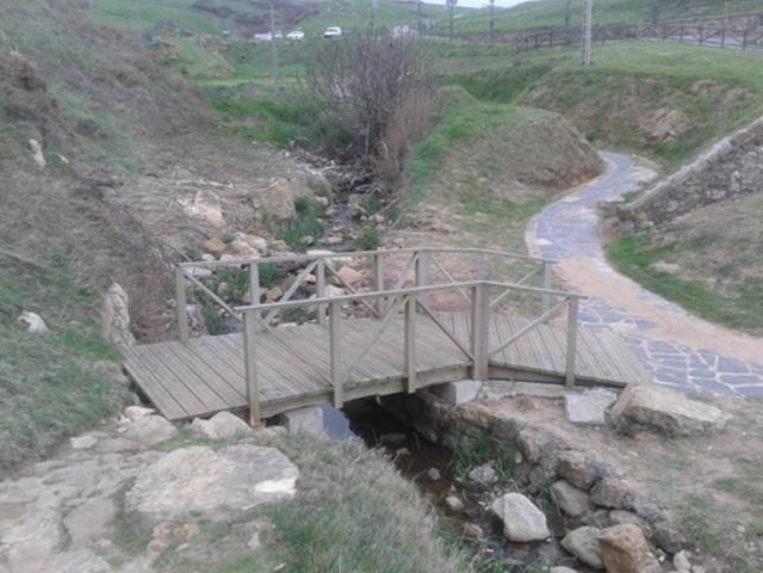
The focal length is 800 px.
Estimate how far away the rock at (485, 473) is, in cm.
839.8
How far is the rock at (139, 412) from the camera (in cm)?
702.7
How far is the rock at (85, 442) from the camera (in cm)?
620.7
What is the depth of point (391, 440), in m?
9.766
